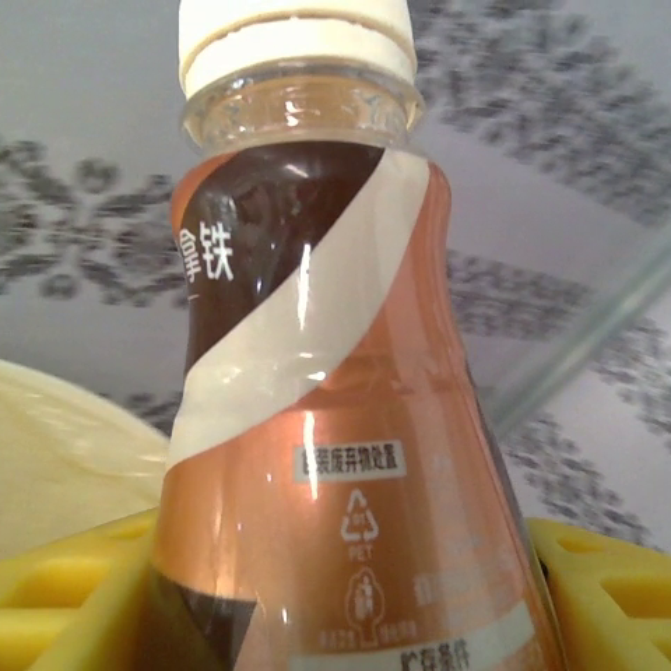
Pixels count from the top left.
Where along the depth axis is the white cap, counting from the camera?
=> ~7.5cm
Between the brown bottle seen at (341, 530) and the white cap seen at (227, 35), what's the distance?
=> ~6.6cm
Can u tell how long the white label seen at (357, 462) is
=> ~1.2cm
